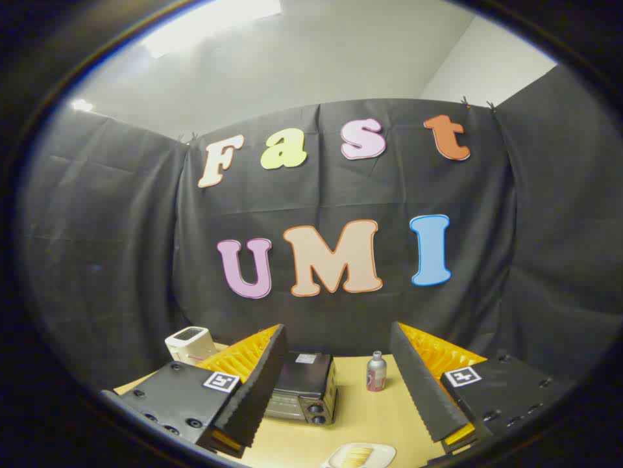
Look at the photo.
Which is farther from the spot the photo was taken from, the spot at 411,374 or the spot at 461,244?

the spot at 461,244

Work out how far the spot at 472,210 is from the camera's viewpoint. [cm] A rough figure will do. Don't use digits.

sixty-five centimetres

Give me the depth of the spot at 360,127. [cm] A rough figure will do. Don't use digits.

eighty centimetres

How far does the spot at 253,315 lie from the point of view of this shot? [cm] A rough figure will do. Don't use digits.

eighty-eight centimetres

How far into the scene is the spot at 455,190, counting from the camera? [cm] A rough figure will do. Don't use digits.

sixty-seven centimetres

How far is the spot at 472,210 located from the spot at 411,374? [cm] A rough figure will do. Don't use digits.

eighty-three centimetres

How far away does the spot at 424,154 sit from the point where this was shot? [cm] A rough figure will do. Don't use digits.

seventy-one centimetres

